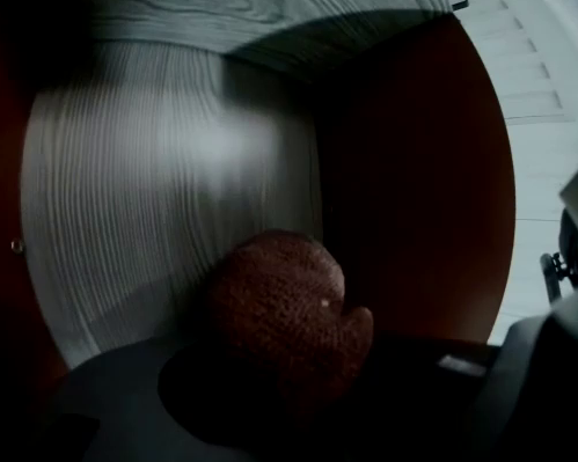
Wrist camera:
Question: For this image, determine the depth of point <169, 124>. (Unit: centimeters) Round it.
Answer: 7 centimeters

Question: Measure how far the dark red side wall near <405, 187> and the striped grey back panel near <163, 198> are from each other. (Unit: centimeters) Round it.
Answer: 14 centimeters

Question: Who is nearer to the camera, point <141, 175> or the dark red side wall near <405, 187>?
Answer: Point <141, 175>

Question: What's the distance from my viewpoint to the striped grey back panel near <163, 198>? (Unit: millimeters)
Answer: 76 millimeters

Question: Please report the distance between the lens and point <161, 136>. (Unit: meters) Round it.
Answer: 0.07 meters

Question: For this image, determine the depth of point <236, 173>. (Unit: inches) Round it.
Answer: 4 inches

